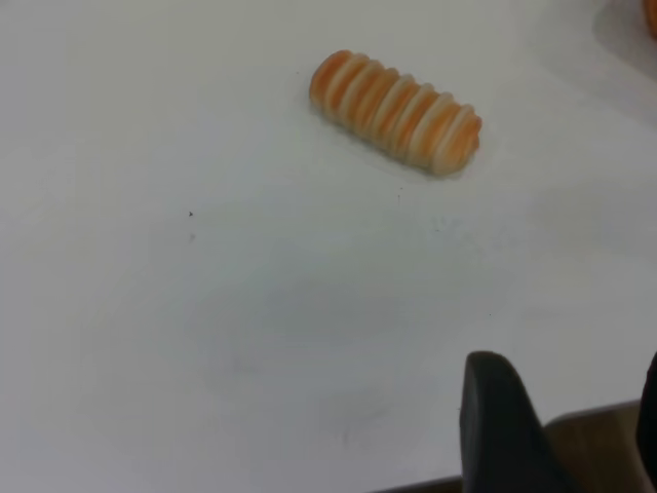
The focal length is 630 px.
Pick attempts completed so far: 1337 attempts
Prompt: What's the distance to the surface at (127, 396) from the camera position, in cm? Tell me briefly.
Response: That's 44.6 cm.

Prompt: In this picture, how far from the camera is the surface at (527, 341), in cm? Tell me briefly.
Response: Its depth is about 44.5 cm.

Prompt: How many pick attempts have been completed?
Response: 1337 attempts

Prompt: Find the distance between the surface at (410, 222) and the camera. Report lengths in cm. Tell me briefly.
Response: 49.3 cm from the camera.

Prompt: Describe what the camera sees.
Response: A ridged, golden-brown object that looks like a small bread roll or pastry lies on a pale, smooth surface. Dark gripper fingers reach in at the lower right, near the edge of the surface. Part of another orange-brown object shows in the top right corner.

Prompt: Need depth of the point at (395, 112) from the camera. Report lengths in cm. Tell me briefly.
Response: Roughly 48.7 cm from the viewpoint.

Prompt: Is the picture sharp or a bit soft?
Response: A bit soft

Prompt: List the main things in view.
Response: ridged bread-like object, white surface, black gripper fingers, part of an orange-brown object

